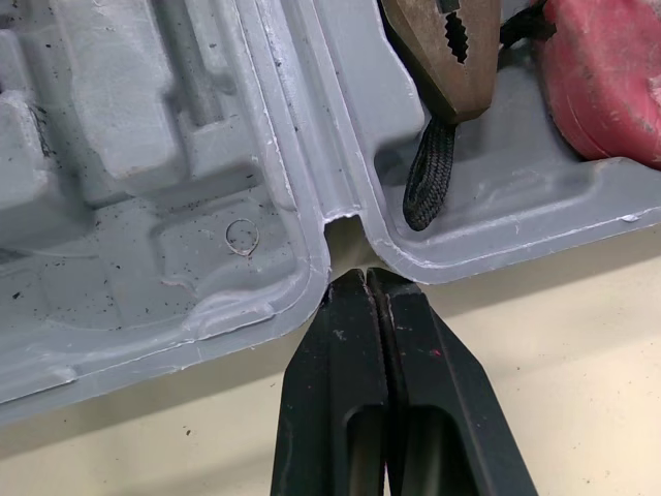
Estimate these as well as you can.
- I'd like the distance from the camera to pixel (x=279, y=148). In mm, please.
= 82
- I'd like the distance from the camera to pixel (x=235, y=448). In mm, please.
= 104
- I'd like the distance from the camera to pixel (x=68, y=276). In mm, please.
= 103
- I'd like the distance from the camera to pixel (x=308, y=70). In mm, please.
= 85
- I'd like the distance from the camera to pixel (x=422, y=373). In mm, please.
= 61
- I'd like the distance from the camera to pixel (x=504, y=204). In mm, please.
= 102
